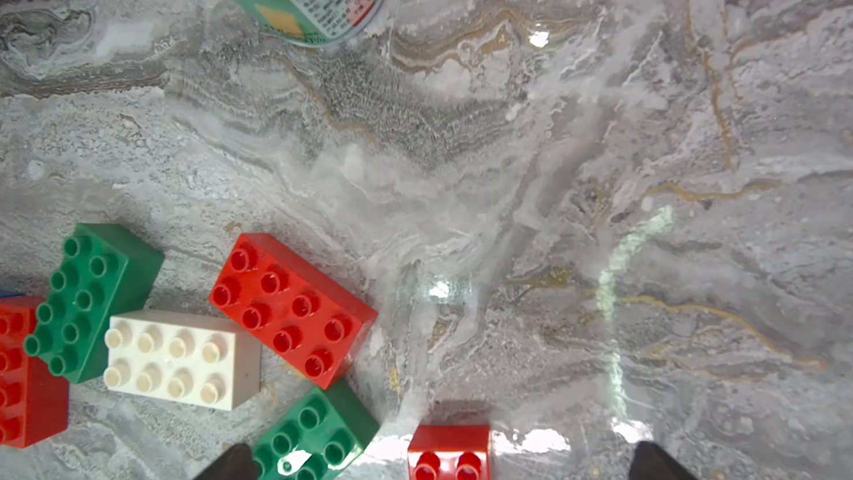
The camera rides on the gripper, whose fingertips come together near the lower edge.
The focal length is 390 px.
Question: How far does the arm still need to advance before the fingertips are even with the white brick?
Options: 2.5cm | 11.8cm | 4.2cm | 7.1cm
Answer: 7.1cm

Question: Give me the side offset to the white brick, measured from the fingertips.
Options: right 12.2cm | left 12.2cm
Answer: left 12.2cm

